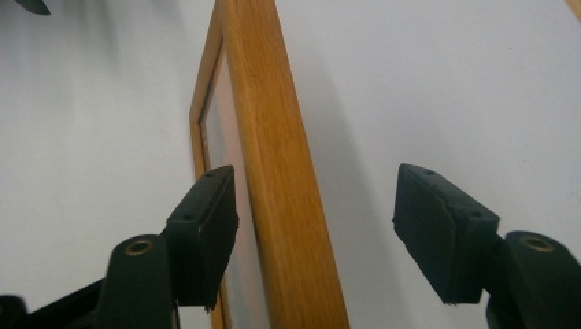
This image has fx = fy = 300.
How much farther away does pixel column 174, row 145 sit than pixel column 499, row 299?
0.156 meters

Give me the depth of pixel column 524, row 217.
0.200 meters

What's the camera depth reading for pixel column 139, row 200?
0.207 meters

